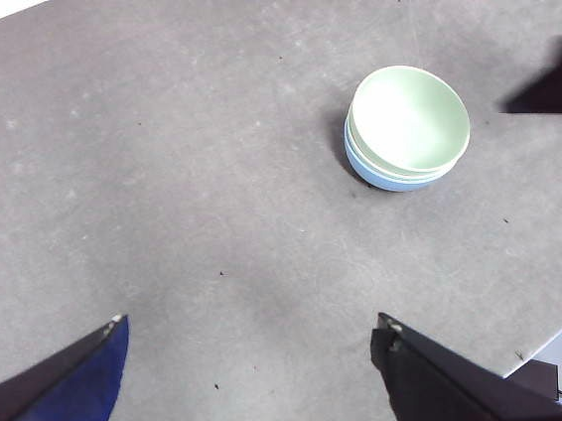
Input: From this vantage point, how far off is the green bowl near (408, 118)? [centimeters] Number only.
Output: 57.5
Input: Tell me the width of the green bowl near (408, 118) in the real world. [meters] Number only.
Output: 0.141
